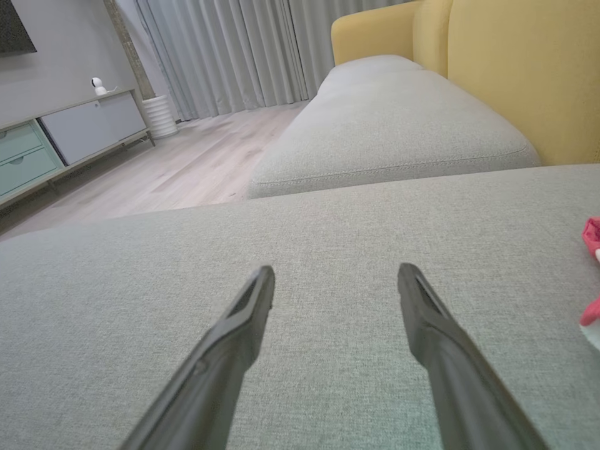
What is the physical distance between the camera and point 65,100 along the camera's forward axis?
2.601 meters

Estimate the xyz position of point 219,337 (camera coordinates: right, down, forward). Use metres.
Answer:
(-0.020, 0.028, 0.077)

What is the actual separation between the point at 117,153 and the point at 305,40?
215.6cm

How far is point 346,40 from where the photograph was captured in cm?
255.0

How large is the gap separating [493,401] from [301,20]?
3789 millimetres

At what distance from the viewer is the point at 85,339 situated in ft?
0.782

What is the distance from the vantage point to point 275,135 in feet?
7.931

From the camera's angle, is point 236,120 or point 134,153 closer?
point 134,153

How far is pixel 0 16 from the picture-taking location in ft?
6.943

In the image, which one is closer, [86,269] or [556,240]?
[556,240]

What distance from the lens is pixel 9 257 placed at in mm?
450

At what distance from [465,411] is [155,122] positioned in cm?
357.7

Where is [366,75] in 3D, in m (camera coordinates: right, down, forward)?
(0.286, -0.635, 1.339)

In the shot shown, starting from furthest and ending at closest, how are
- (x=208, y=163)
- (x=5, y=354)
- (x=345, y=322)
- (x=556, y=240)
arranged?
1. (x=208, y=163)
2. (x=5, y=354)
3. (x=556, y=240)
4. (x=345, y=322)

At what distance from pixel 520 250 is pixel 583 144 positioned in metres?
0.395

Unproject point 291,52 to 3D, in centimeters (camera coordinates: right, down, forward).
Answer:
(-7.9, -180.8, 338.3)

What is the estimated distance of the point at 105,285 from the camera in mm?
297

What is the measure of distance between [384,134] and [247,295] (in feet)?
1.891

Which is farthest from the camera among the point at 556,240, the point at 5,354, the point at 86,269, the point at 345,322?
the point at 86,269

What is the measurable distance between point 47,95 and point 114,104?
43.4cm

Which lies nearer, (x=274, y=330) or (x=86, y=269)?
(x=274, y=330)

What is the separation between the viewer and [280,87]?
3.580 meters

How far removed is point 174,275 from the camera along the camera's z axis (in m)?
0.282
